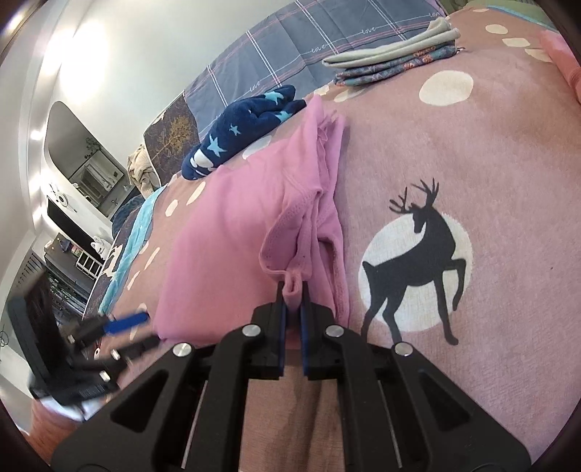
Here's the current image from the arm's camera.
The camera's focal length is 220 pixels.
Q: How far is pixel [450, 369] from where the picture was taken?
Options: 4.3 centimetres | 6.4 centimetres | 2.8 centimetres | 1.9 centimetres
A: 6.4 centimetres
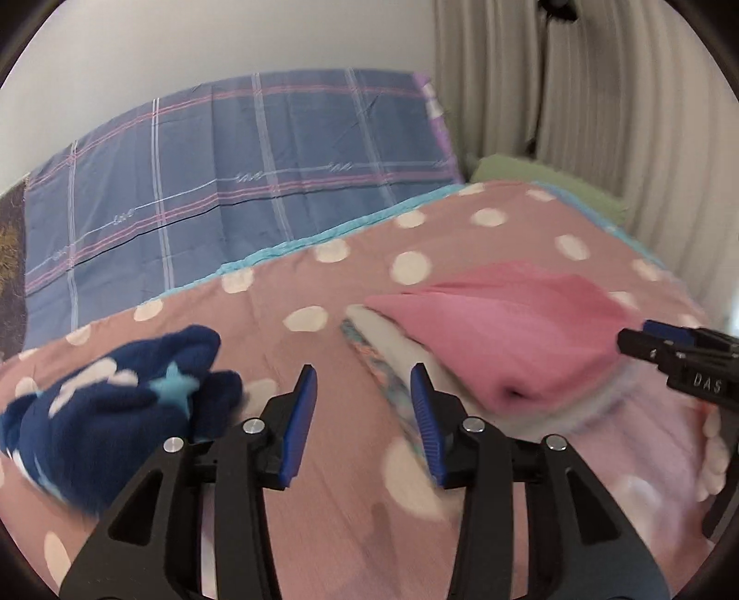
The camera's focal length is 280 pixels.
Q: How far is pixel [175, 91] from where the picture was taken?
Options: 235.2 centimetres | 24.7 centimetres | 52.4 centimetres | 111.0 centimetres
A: 52.4 centimetres
